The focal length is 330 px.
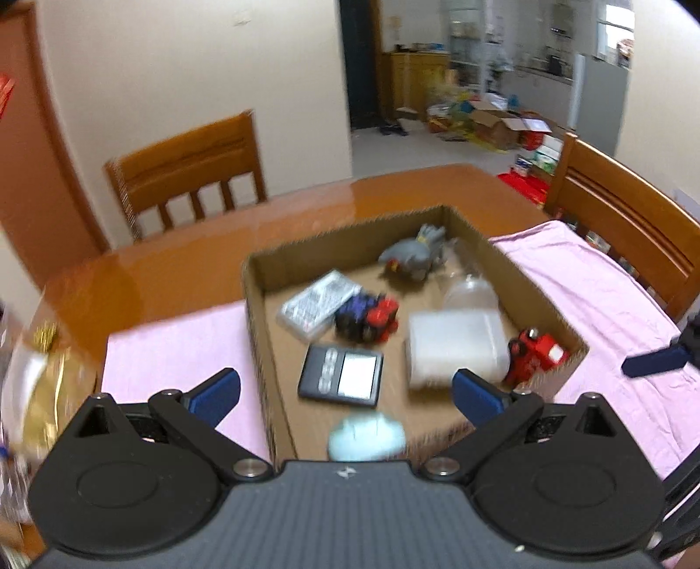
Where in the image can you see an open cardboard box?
[259, 324]

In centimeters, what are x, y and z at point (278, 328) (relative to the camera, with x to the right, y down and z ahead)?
(-7.0, 3.6, 33.3)

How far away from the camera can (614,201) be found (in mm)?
423

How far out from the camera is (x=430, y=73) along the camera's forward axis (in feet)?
9.690

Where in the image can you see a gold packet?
(43, 394)

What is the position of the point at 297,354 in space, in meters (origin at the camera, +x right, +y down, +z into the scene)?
(-0.047, 0.058, 0.307)

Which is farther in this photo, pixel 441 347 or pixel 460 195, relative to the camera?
pixel 460 195

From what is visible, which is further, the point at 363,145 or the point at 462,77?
the point at 462,77

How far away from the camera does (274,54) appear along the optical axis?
1446 mm

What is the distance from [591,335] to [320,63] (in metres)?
1.944

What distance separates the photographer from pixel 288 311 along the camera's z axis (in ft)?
1.091

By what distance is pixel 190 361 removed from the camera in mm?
323

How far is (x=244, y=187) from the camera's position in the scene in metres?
1.990

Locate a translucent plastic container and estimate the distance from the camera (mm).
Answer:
(455,348), 249 mm

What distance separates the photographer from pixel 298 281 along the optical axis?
37.7cm

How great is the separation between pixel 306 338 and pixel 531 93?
4.757 metres

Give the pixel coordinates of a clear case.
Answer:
(319, 300)

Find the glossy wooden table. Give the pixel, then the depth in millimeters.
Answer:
[306,210], 532 millimeters

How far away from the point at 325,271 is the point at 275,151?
178.2 centimetres

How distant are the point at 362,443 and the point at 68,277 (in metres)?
0.635

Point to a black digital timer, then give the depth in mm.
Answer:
(341,378), 270 mm

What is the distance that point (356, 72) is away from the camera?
310.2cm

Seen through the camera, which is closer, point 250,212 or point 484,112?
point 250,212
